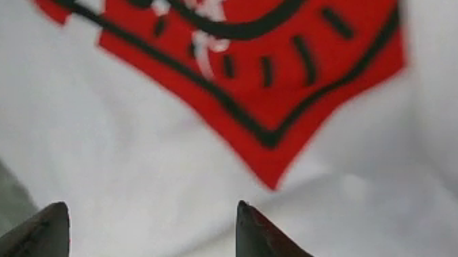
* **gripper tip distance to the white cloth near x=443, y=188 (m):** 0.115
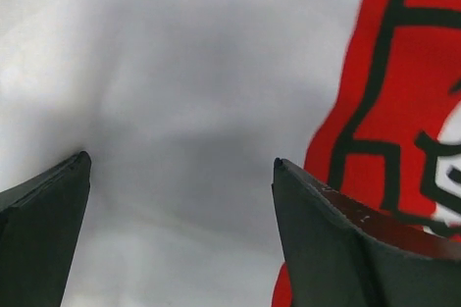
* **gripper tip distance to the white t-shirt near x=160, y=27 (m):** 0.052
